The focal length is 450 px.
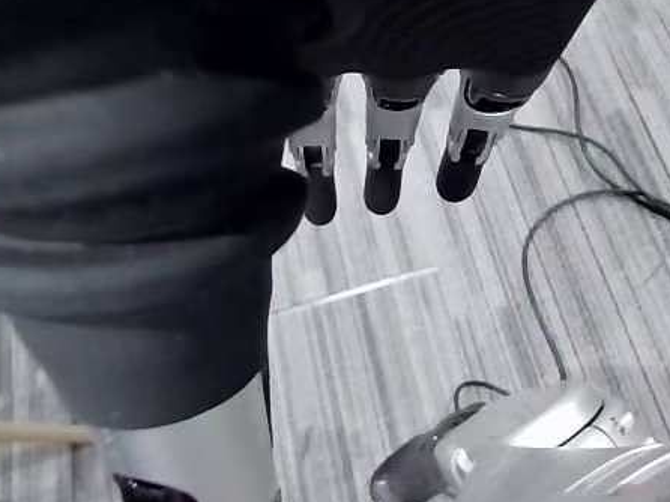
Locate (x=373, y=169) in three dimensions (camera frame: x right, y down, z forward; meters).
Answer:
(0.015, -0.032, 0.178)

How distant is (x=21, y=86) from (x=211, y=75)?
1.7 cm

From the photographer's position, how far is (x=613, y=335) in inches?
22.28

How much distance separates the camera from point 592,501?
15.5cm

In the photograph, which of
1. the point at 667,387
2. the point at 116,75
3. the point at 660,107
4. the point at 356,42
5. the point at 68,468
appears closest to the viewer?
the point at 116,75

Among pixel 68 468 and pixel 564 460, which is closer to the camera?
pixel 564 460

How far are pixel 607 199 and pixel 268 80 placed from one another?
687mm

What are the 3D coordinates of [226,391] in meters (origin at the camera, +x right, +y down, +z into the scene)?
(-0.015, 0.019, 0.063)

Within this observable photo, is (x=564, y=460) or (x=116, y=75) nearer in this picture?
(x=116, y=75)

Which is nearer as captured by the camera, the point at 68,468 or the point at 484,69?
the point at 484,69

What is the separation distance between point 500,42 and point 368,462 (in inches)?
24.68

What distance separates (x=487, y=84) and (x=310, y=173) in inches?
3.31

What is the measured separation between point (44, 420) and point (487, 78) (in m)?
0.930

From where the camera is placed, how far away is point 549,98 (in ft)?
2.243

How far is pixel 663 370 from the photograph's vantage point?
538 millimetres

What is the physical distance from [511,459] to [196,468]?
0.227 meters

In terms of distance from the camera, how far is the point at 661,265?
572mm

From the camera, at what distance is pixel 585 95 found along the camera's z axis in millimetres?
669

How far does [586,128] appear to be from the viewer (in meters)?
0.654

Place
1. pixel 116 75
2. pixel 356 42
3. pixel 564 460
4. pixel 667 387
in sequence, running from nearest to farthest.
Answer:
pixel 116 75 < pixel 356 42 < pixel 564 460 < pixel 667 387

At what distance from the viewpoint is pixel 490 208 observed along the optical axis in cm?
66.7

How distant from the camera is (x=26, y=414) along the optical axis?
805 mm

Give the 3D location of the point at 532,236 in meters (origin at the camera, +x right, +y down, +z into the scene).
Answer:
(0.281, -0.021, 0.634)
